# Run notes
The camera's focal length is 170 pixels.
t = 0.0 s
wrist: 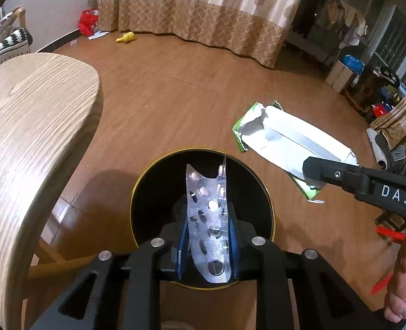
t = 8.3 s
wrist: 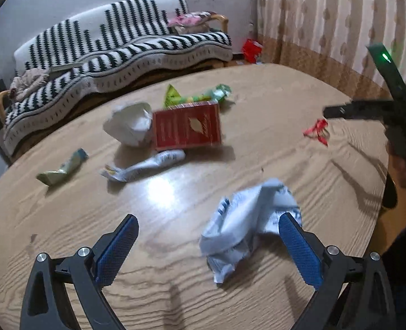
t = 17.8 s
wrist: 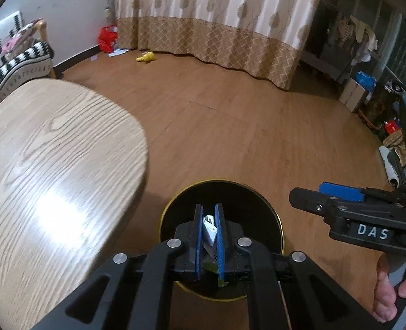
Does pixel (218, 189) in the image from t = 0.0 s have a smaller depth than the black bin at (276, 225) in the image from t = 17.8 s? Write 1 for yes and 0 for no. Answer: 1
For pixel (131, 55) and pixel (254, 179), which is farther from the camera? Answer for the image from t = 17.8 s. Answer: Pixel (131, 55).
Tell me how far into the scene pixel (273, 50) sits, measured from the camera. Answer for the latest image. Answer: 115.1 centimeters.
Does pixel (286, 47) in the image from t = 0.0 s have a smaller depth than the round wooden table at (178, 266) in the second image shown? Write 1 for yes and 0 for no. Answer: 0
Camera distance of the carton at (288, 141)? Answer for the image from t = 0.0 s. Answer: 14.4 centimeters.
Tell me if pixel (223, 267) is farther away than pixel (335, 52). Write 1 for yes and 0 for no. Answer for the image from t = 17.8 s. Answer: 0
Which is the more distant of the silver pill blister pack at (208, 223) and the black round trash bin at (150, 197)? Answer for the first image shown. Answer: The black round trash bin.
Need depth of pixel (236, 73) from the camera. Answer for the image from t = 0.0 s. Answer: 106.5 centimeters.
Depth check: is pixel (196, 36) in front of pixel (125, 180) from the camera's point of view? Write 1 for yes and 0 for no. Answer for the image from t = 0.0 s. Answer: 0
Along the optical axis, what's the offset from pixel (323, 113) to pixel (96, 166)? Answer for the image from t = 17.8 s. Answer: -111.8 centimeters.
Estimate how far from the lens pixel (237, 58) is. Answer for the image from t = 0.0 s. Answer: 123.6 centimeters.
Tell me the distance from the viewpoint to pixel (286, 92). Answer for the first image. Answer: 109.3 centimeters.
